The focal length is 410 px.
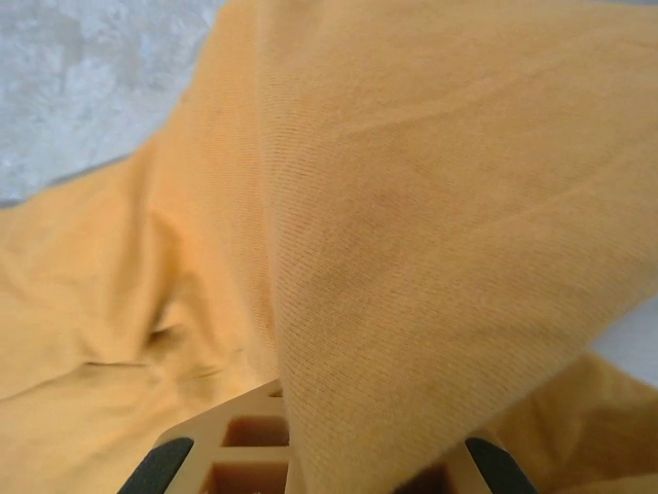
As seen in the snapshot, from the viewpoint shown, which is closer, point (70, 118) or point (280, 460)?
point (280, 460)

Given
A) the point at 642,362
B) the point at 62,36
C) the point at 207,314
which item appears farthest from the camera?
the point at 62,36

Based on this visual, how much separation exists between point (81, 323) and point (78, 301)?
0.044 ft

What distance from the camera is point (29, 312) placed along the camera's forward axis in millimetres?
255

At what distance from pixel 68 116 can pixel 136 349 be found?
15.3cm

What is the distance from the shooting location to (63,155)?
0.257m

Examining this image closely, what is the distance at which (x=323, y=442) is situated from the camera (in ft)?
0.204

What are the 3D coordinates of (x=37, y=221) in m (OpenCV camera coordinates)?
(-0.184, -0.014, 0.255)

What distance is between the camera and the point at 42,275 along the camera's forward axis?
0.248 meters

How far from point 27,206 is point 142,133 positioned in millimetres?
102

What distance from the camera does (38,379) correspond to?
255mm

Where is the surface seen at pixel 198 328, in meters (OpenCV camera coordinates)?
(-0.065, 0.043, 0.207)

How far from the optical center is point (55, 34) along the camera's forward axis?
0.252 metres

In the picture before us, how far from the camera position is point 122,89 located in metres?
0.236

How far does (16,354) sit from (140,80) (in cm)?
19.1

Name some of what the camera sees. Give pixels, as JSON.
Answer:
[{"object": "shirt", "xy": [411, 206]}]

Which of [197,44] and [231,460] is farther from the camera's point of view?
[197,44]

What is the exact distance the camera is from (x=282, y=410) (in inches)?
2.92
